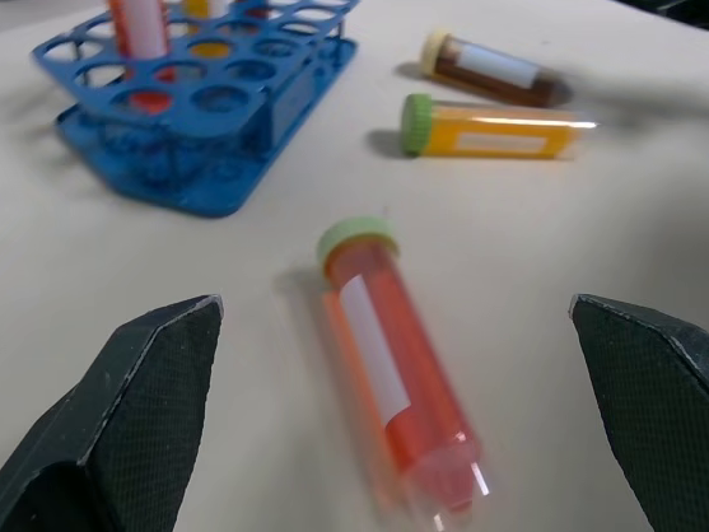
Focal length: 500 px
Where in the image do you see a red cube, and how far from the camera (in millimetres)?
Not in the image
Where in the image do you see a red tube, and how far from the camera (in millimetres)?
(395, 377), 156 mm
